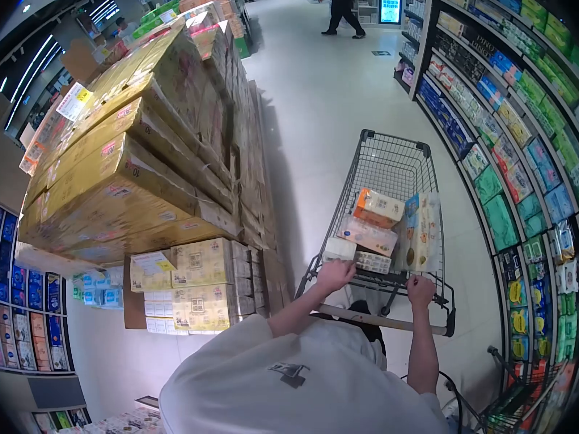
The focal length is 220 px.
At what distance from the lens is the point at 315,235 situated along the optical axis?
1.681m

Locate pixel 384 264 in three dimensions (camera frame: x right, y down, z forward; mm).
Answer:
(367, 181, 795)

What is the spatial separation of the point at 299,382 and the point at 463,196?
1.933 meters

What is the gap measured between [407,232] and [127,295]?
117.1cm

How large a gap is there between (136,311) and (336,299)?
3.917ft

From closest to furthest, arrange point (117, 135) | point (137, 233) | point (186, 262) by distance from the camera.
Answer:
1. point (117, 135)
2. point (137, 233)
3. point (186, 262)

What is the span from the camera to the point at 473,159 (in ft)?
4.397

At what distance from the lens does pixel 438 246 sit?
701 mm

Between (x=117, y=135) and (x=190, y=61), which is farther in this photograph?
(x=190, y=61)

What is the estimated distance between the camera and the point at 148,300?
0.724 meters

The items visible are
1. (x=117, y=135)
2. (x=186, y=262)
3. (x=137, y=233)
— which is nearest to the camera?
(x=117, y=135)

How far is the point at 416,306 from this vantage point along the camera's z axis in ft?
1.743

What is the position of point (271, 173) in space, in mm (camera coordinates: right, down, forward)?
(-147, -368, 1837)

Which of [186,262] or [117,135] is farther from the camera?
[186,262]

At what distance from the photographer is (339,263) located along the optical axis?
63.5 centimetres

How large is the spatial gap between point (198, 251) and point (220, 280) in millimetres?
127

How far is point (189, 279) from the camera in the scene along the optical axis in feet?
2.212

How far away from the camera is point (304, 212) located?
68.48 inches

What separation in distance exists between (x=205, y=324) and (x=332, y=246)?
490mm

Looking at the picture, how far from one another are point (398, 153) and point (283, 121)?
131.6cm

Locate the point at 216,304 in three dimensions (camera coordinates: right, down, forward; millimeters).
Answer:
(-225, 269, 622)

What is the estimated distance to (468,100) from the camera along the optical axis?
1.199 meters
